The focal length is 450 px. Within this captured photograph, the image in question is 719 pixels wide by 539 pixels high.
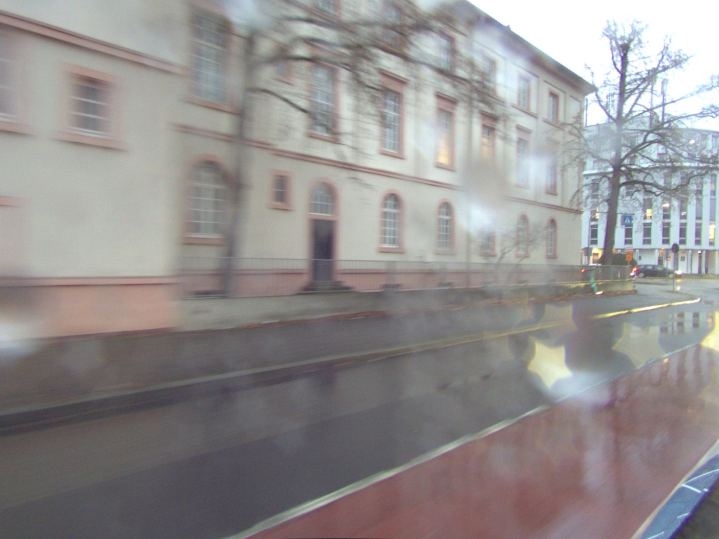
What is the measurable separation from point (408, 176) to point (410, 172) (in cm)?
39

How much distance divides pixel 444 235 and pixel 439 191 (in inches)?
76.1

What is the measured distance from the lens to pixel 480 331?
9.65 metres

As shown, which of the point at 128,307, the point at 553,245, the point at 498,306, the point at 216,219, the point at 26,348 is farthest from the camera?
the point at 553,245

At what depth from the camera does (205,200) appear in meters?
12.5

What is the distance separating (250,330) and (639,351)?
7.10 metres

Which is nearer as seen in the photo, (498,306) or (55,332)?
(55,332)

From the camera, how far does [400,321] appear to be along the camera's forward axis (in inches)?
414

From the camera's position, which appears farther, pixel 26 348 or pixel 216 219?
pixel 216 219

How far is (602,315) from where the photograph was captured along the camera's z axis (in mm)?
13895

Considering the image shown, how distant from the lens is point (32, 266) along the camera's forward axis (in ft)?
21.8

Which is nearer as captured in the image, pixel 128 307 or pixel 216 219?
pixel 128 307

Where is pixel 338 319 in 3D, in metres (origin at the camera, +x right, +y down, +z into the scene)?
(-0.49, 1.12, 10.41)

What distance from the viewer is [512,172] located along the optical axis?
950 inches

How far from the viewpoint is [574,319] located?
41.1ft

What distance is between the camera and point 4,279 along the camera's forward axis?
20.8 feet

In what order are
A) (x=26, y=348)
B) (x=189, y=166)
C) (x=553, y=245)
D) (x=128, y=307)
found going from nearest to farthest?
1. (x=26, y=348)
2. (x=128, y=307)
3. (x=189, y=166)
4. (x=553, y=245)

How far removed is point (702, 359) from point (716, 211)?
77.9 metres

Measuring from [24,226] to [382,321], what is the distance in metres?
7.08

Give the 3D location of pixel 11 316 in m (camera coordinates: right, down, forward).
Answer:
(-5.22, 0.68, 6.46)

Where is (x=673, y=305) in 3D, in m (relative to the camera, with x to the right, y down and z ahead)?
(12.09, 1.32, 17.83)

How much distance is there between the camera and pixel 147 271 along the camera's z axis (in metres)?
7.81

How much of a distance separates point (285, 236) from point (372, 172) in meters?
4.70
